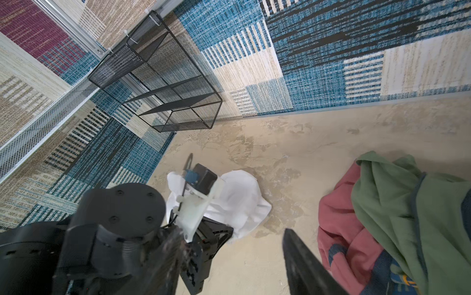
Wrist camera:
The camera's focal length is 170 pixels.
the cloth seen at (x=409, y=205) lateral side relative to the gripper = right
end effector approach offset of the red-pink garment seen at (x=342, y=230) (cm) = 11
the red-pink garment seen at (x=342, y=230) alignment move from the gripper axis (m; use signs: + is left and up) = -0.18, -0.14
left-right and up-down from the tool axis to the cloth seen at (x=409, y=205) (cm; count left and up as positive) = -22, -7
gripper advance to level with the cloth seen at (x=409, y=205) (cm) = 9
